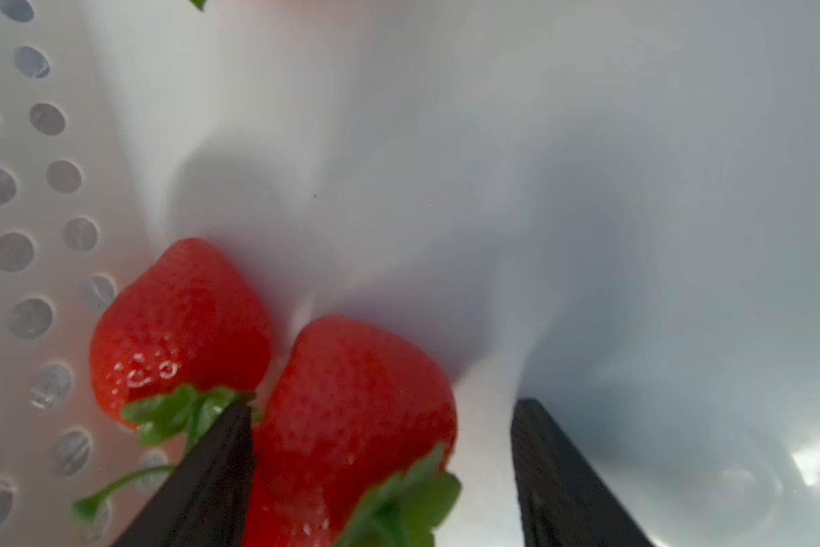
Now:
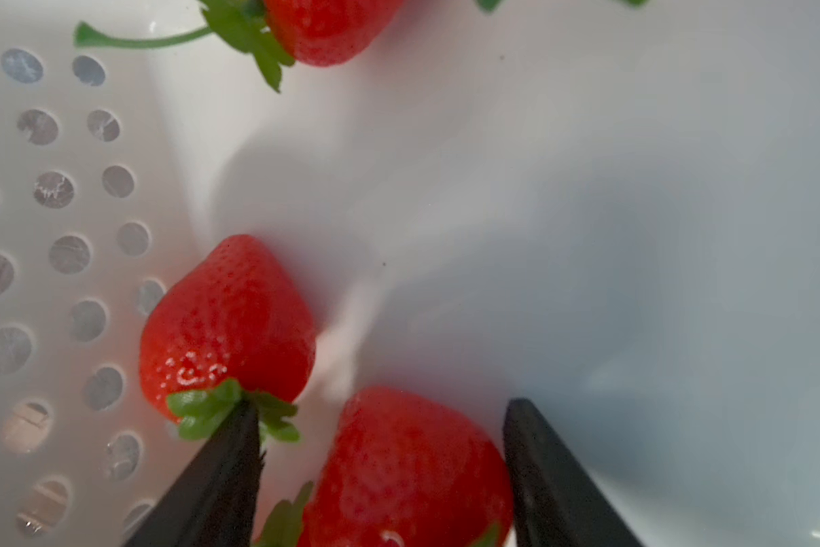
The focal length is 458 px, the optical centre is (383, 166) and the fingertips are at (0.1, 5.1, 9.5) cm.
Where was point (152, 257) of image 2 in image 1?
[102, 255]
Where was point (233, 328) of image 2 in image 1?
[179, 324]
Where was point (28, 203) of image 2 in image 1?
out of view
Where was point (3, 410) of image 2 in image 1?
out of view
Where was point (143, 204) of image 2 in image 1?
[91, 199]
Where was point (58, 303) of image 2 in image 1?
[1, 301]
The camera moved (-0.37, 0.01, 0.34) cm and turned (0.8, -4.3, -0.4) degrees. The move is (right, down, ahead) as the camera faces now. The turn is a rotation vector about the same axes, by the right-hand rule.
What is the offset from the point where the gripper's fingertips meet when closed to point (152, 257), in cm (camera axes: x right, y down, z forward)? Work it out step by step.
Same point in image 1: (102, 255)
Lens distortion: small
With the camera's turn undone = (102, 255) rotated by (-0.8, 4.3, 0.4) degrees = (146, 256)
Parallax in x = 146 − 152 = -6 px, too small to triangulate
Estimated depth ≈ 12.2 cm
Right of the camera = (x − centre x) × depth ÷ focal length = (152 − 383) × 12.2 ÷ 458 = -6.2 cm
Down from the camera = (y − centre y) × depth ÷ focal length = (257 − 166) × 12.2 ÷ 458 = 2.4 cm
Offset = (right, down, depth) − fingertips = (-6.2, 2.4, 12.2) − (0.1, 5.1, 9.5) = (-6.3, -2.7, 2.7) cm
Between the fingers? no
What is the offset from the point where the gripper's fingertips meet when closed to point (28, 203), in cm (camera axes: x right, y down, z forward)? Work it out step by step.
Same point in image 1: out of view, so can't triangulate
Estimated depth ≈ 10.3 cm
Right of the camera = (x − centre x) × depth ÷ focal length = (28 − 383) × 10.3 ÷ 458 = -8.0 cm
Down from the camera = (y − centre y) × depth ÷ focal length = (203 − 166) × 10.3 ÷ 458 = 0.8 cm
Offset = (right, down, depth) − fingertips = (-8.0, 0.8, 10.3) − (0.1, 5.1, 9.5) = (-8.1, -4.3, 0.8) cm
Between the fingers? no
